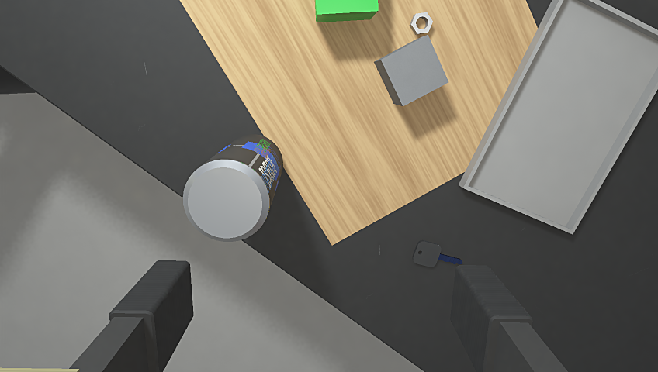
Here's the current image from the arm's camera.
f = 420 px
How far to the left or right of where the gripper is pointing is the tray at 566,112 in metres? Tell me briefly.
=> 0.219 meters right, approximately.
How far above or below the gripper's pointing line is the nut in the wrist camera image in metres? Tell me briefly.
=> Estimate: 0.109 meters up.
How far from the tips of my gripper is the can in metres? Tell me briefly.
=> Roughly 0.140 meters.
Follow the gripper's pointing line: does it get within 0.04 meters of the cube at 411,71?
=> no
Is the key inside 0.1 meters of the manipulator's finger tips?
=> no
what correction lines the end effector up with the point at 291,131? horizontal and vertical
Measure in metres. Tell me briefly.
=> Shift it 0.030 meters left and 0.015 meters up.
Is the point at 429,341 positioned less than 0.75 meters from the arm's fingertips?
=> yes
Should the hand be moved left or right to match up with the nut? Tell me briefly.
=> Easy: right.
